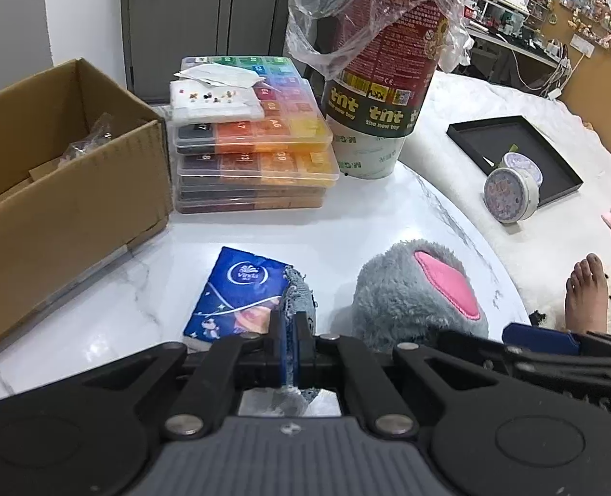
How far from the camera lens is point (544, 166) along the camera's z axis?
3.182ft

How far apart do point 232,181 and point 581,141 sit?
5.875 ft

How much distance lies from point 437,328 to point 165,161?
7.65 inches

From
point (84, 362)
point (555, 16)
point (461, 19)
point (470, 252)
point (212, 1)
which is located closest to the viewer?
point (84, 362)

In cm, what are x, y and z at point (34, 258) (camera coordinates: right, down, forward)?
(-15.7, 0.8, 16.5)

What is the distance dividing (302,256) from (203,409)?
21.8 centimetres

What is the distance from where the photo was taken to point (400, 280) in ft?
0.630

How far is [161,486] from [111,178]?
188mm

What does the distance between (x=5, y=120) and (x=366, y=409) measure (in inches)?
13.29

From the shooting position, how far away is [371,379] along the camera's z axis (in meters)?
0.079

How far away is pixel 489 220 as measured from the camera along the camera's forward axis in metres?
0.767

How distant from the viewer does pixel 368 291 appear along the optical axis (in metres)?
0.200

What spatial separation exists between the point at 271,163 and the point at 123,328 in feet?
0.550

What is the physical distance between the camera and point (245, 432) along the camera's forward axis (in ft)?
0.190

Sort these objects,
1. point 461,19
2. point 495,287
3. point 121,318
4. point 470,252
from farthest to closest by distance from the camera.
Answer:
point 470,252 → point 495,287 → point 461,19 → point 121,318

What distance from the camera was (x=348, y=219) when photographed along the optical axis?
31.5cm

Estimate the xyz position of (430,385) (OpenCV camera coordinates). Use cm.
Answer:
(2.8, 3.1, 7.3)

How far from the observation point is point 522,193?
28.02 inches

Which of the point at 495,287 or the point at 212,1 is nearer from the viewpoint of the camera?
the point at 495,287

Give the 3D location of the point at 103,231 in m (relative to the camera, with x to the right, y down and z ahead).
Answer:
(-0.128, -0.009, 0.202)

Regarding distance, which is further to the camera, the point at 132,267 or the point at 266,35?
the point at 266,35

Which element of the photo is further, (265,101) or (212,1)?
(212,1)

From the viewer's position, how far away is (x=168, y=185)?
0.753 feet
